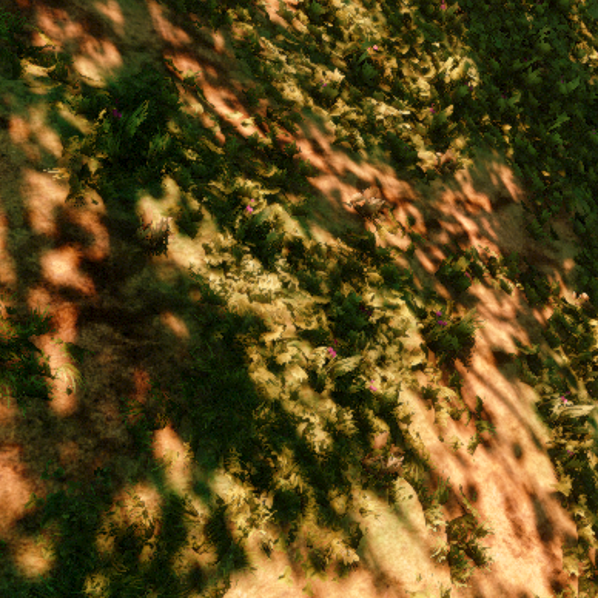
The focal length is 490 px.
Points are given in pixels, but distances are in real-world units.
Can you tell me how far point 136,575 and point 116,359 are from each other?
161 centimetres

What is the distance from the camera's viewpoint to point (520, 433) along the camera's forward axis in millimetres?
5609

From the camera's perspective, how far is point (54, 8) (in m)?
5.67

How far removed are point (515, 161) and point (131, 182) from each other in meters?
6.95

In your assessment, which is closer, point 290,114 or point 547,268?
point 290,114

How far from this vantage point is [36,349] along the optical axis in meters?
3.65

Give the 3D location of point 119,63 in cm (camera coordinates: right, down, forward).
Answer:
(-205, -264, 573)

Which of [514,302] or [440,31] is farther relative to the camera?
[440,31]

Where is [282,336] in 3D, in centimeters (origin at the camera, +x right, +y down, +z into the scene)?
(-17, 39, 484)

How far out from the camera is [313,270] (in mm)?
5407

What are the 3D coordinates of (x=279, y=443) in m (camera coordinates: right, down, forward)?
(-0.17, 1.26, 4.19)

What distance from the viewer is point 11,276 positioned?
12.7 ft

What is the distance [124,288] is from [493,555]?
13.7ft

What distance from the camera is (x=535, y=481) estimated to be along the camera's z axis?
210 inches

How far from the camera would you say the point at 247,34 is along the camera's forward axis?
715cm

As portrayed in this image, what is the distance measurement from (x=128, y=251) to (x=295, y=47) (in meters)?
4.71

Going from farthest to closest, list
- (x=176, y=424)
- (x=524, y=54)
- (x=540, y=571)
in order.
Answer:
(x=524, y=54)
(x=540, y=571)
(x=176, y=424)

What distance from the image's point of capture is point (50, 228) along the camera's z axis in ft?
14.0

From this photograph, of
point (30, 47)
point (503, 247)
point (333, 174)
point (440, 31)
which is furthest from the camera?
point (440, 31)

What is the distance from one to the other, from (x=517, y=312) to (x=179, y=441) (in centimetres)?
510

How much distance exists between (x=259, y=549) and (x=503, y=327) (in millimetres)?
4429

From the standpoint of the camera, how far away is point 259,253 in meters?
5.20

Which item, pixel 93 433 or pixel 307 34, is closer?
pixel 93 433
